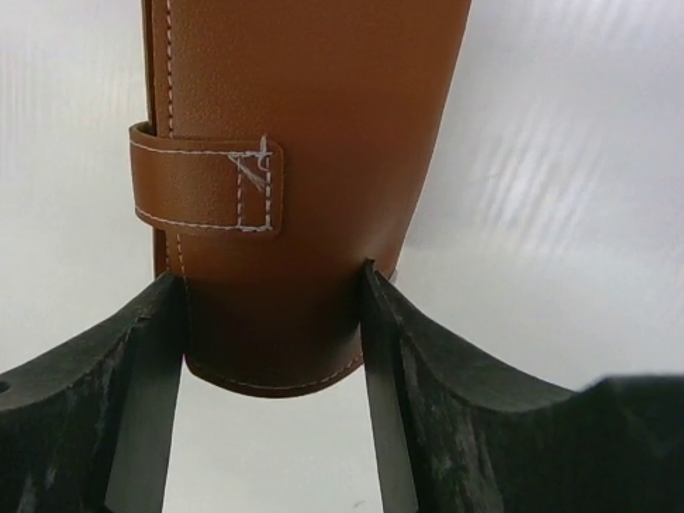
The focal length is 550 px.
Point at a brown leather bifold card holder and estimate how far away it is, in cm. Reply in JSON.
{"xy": [300, 52], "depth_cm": 11.5}
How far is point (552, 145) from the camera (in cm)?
17.5
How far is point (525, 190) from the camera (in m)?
0.183
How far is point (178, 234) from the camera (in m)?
0.129
